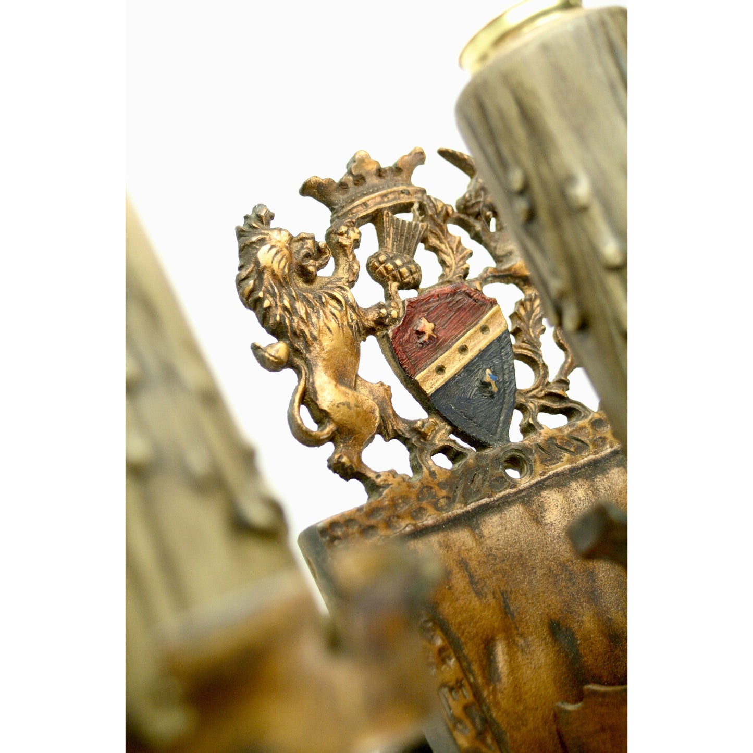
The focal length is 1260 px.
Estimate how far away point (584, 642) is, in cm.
32.4
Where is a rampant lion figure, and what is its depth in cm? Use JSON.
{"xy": [324, 342], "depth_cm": 32.6}
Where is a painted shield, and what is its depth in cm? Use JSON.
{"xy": [458, 360], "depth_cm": 34.8}
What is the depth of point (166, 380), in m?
0.200
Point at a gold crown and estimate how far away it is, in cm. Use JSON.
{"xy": [369, 187], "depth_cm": 36.0}
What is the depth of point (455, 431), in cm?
34.5
